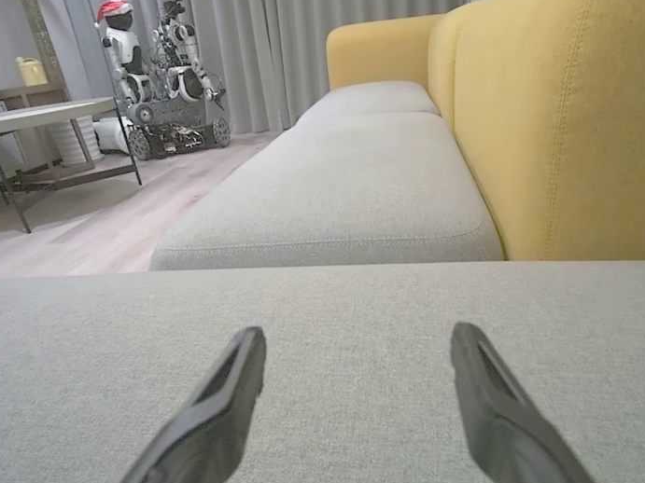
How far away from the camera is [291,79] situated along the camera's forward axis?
383.9cm

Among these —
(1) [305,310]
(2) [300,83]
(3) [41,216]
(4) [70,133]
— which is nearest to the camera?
(1) [305,310]

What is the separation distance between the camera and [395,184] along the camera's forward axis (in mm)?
808

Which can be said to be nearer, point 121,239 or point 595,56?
point 595,56

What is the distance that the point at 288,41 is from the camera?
374.5cm

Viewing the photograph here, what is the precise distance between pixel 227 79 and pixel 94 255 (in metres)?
2.55

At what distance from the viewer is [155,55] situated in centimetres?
357.3

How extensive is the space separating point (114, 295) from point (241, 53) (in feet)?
12.05

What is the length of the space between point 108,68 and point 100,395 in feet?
12.98

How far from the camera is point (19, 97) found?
2821mm

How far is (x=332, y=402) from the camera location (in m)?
0.29

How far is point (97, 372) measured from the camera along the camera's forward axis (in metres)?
0.36

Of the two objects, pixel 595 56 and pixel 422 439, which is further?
pixel 595 56

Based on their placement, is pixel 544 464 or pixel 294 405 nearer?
pixel 544 464

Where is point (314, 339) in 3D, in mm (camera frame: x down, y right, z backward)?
(78, -7, -356)

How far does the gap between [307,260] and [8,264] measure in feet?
5.14

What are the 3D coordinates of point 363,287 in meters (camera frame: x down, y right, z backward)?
(0.044, 0.039, -0.436)

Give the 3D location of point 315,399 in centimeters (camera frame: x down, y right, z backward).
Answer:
(10.4, -0.5, -29.2)

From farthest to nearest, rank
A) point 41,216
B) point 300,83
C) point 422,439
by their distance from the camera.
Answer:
point 300,83, point 41,216, point 422,439

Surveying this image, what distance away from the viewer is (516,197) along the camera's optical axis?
65.6 centimetres

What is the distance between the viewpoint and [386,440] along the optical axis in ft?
0.83

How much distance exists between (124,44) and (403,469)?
4002mm

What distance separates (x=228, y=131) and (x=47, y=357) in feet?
11.12
